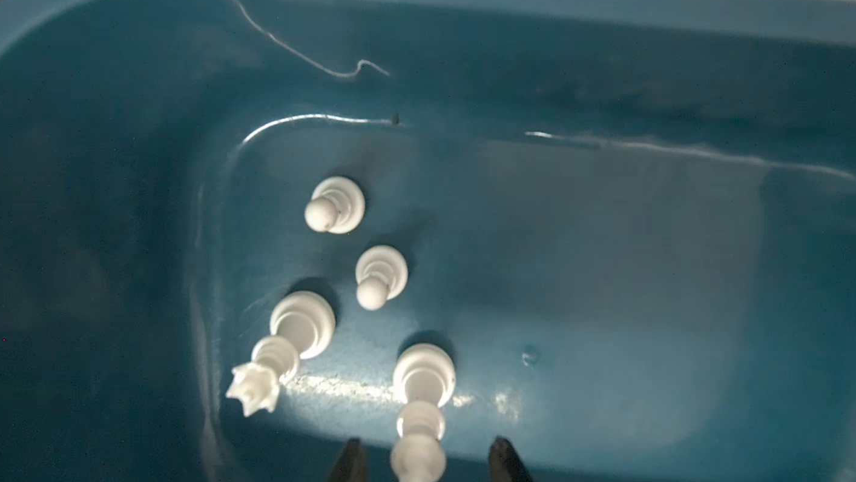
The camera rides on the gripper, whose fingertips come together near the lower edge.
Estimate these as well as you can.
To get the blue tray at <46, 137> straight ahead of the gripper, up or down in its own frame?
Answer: It's up in the gripper's frame.
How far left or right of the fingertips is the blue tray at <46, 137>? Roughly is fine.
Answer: Should be 7 cm to the left.
